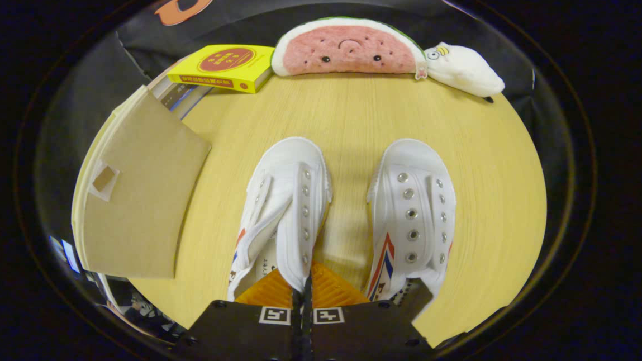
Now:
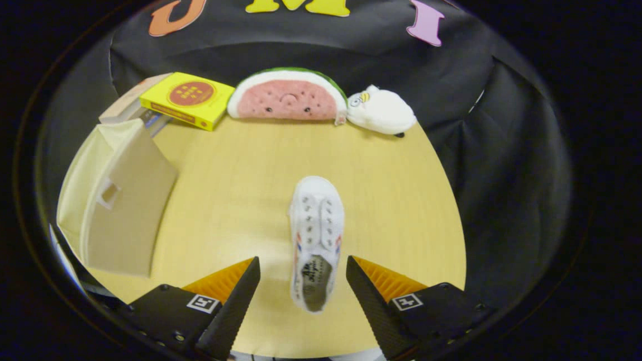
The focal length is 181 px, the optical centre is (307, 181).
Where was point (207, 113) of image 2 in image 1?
[247, 73]
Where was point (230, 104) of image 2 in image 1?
[274, 59]
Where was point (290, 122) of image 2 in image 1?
[356, 76]
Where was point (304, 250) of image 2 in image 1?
[401, 277]
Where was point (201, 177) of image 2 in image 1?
[239, 148]
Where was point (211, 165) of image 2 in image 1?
[254, 132]
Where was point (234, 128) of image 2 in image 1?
[284, 88]
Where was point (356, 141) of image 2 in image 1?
[446, 100]
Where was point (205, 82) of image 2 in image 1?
[242, 47]
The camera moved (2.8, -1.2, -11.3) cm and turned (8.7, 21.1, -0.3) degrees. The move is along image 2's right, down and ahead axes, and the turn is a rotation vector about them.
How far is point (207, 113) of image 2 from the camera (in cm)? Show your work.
Match in image 1: (247, 73)
Lens distortion: too large to triangulate
Depth by eye ≈ 36.6 cm
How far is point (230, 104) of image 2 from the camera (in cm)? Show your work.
Match in image 1: (274, 59)
Lens distortion: too large to triangulate
Depth by eye ≈ 37.1 cm
